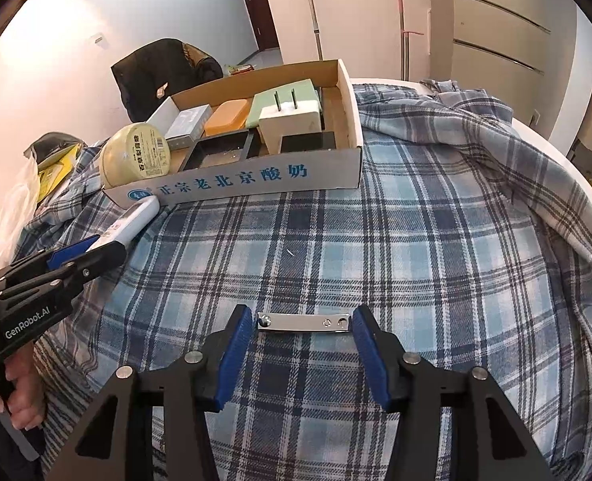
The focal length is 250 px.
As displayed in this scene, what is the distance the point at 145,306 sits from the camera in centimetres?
15.0

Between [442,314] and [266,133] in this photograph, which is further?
[266,133]

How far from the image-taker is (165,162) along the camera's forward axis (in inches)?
8.46

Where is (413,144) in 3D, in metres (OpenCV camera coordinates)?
(0.108, -0.089, 0.194)

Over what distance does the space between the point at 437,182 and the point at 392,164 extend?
0.130 feet

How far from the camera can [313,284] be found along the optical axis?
140 millimetres

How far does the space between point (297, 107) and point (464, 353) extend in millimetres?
193

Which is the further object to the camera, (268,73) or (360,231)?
(268,73)

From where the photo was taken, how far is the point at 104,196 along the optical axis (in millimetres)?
238

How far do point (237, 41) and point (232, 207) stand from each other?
153.44 inches

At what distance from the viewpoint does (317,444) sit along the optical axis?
3.53 inches

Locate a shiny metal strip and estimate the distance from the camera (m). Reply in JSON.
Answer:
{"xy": [303, 323], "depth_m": 0.125}

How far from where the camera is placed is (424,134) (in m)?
0.18

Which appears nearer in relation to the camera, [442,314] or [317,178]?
[442,314]

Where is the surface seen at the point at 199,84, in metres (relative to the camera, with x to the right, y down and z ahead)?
(-0.550, -0.887, 1.106)

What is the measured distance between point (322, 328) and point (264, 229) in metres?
0.08

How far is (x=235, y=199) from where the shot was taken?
0.19m

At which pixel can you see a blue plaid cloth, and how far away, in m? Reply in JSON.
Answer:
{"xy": [380, 241], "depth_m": 0.147}

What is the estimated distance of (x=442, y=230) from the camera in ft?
0.47
